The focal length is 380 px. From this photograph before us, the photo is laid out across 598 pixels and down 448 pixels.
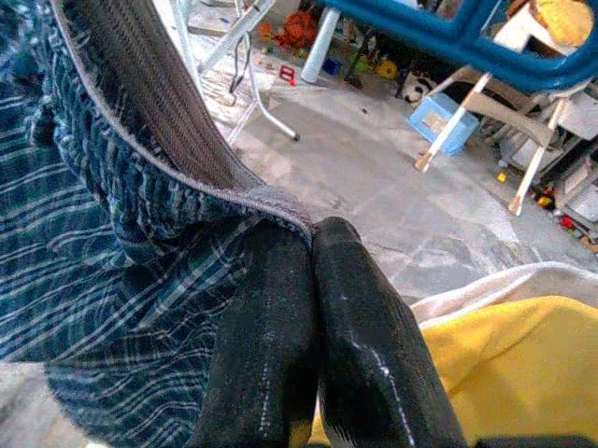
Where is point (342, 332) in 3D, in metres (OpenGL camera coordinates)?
(0.007, -0.017, -0.059)

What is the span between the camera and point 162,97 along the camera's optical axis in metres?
0.101

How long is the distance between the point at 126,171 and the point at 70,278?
7.8cm

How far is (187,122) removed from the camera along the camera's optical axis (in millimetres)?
105

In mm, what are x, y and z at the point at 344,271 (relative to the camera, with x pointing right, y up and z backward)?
(8, -9, -68)

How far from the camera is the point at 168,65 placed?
4.11 inches

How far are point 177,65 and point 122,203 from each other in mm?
43

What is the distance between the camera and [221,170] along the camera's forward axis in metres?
0.108

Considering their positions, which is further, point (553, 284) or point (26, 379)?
point (26, 379)

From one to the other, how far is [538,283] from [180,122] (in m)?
0.295

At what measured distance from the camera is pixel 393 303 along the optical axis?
6.4 centimetres

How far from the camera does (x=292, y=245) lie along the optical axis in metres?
0.076

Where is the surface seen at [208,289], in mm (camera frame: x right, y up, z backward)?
(-24, -19, -102)

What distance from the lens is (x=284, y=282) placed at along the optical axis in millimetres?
66

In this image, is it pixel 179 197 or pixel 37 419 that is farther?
pixel 37 419

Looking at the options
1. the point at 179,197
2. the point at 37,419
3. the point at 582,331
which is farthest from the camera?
the point at 37,419

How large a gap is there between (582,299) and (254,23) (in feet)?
2.817

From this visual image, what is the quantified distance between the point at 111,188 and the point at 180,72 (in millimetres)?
39

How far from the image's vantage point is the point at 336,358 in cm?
5.9

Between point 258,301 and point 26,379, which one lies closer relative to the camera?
point 258,301

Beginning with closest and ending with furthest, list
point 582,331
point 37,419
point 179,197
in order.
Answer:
point 179,197, point 582,331, point 37,419

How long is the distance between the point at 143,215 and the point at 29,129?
76 mm

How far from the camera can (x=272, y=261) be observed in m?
0.070
